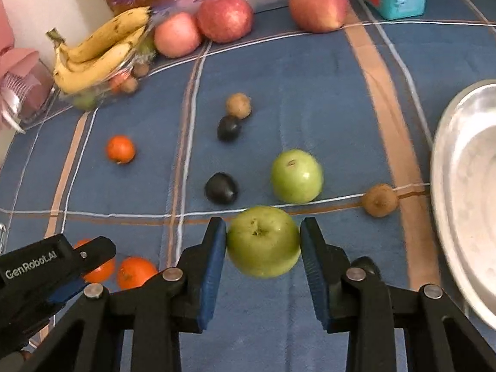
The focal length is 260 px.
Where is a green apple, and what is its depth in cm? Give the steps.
Location: (263, 241)
Edges: (264, 205), (264, 278)
Apparent span = 278 − 205 = 73 px
True span ≈ 3.4 cm
Depth = focal length × true span ÷ apparent span = 260 × 3.4 ÷ 73 = 12.1 cm
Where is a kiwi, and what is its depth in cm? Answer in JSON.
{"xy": [380, 200], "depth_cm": 17.6}
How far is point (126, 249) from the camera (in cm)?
23.4
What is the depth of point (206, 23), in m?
0.33
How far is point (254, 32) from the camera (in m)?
0.35
